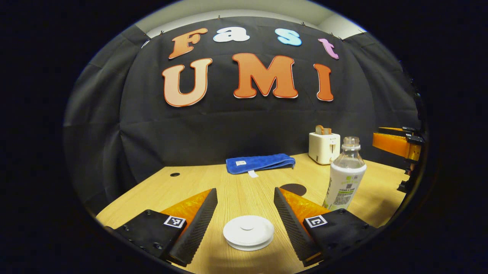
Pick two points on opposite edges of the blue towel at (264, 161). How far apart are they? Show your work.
Real span ≈ 35.0 cm
Edge pixels: (227, 166), (294, 158)
Apparent span = √((294 - 227)² + (166 - 158)²) = 67 px
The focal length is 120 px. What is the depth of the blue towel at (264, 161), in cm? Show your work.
Distance from the camera = focal length · real span / apparent span = 120 · 35.0 / 67 = 62.7 cm
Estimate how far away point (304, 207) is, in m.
0.091
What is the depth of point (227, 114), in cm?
62.2
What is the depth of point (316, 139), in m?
0.553
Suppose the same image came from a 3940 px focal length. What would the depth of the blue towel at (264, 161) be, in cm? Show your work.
Distance from the camera = focal length · real span / apparent span = 3940 · 35.0 / 67 = 2058.2 cm
